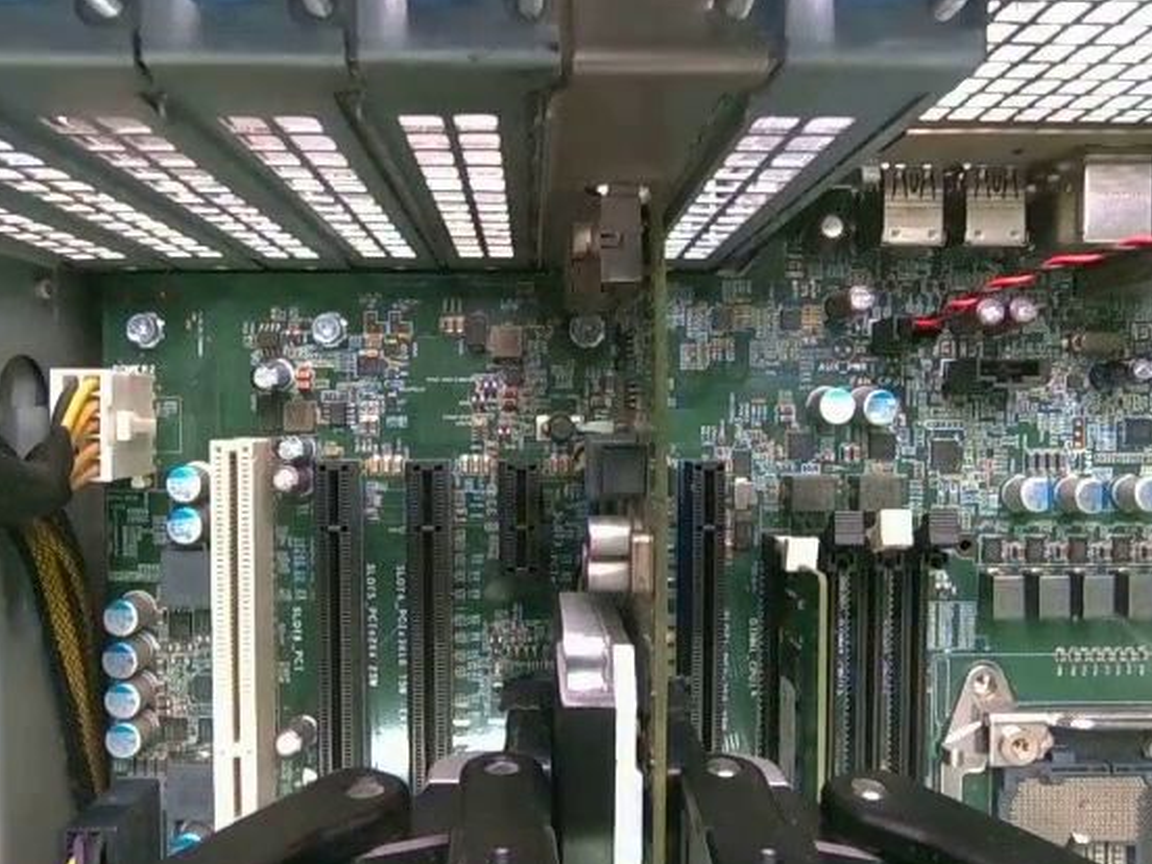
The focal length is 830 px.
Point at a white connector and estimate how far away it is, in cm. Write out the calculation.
Location: (126, 393)
Edges: (103, 368), (103, 481)
Span in the image = 481 - 368 = 113 px
True span ~ 2.2 cm
Depth = focal length * true span / span in the image = 830 * 2.2 / 113 = 16.2 cm
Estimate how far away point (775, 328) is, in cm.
18.7
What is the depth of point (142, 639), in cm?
18.4
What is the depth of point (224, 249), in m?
0.16
